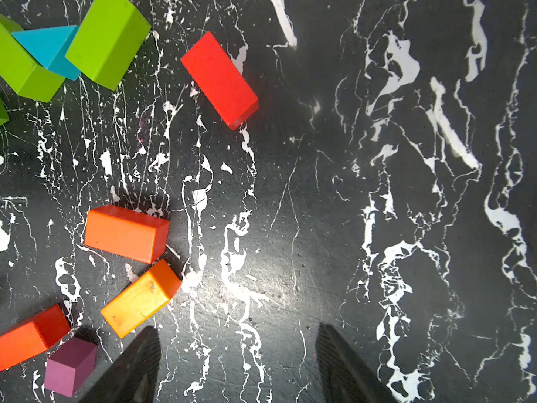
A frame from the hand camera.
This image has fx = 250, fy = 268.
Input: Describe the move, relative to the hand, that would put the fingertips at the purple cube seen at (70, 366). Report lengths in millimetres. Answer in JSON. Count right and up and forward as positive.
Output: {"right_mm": -157, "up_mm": -142, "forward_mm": 74}
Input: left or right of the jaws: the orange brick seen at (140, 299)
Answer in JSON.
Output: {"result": "left"}
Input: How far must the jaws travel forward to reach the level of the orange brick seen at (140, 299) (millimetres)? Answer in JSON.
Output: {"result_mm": 87}
